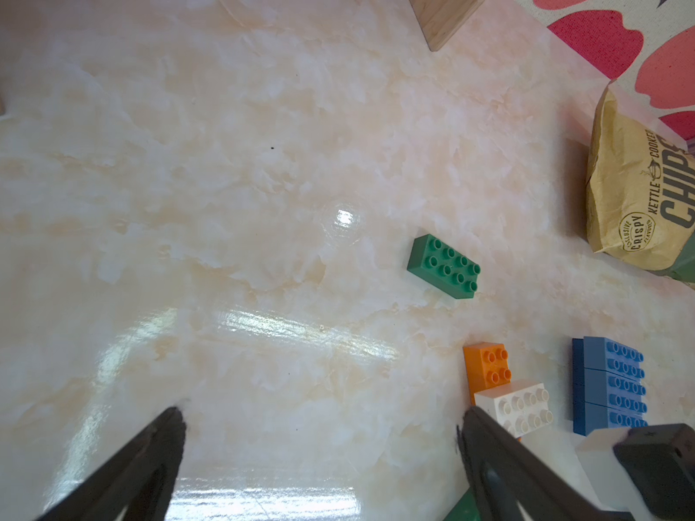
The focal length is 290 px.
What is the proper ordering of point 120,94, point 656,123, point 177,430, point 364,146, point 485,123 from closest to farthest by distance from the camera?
point 177,430 < point 120,94 < point 364,146 < point 485,123 < point 656,123

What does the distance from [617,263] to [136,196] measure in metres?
0.581

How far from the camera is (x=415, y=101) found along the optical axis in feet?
1.019

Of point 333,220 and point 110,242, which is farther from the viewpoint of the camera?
point 333,220

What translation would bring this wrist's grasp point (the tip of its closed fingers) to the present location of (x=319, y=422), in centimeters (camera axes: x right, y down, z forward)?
(-1.4, 6.1, 11.7)

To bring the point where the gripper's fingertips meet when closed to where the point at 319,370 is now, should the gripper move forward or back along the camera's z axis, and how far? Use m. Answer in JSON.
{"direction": "forward", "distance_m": 0.123}

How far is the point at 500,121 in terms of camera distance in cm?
37.2

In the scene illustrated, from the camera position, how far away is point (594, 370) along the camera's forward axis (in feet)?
1.078

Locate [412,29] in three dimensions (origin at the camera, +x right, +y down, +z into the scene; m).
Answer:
(0.071, -0.241, 0.326)

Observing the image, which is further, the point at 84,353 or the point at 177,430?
the point at 84,353

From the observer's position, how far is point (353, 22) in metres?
0.289

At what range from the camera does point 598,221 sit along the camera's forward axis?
361 mm

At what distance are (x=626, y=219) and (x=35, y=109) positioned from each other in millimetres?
545

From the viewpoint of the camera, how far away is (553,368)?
0.342 m

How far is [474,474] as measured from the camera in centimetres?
9.3

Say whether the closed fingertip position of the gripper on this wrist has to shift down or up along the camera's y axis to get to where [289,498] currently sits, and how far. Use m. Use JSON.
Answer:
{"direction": "down", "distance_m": 0.101}

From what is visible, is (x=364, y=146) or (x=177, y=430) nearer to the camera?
(x=177, y=430)

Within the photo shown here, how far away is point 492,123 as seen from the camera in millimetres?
365

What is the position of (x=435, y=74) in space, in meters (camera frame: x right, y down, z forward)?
(0.098, -0.196, 0.332)

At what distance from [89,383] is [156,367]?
0.109 ft

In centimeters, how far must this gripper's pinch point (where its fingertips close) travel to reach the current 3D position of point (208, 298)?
13.1

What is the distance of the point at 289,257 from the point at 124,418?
0.136m

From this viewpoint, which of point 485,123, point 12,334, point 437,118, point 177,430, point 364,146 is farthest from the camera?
point 485,123

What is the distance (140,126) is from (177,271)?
9.6cm

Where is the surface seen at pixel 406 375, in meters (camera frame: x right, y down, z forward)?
(0.049, 0.091, 0.254)

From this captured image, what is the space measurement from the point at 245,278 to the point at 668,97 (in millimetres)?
829

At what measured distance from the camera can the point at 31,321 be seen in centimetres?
14.7
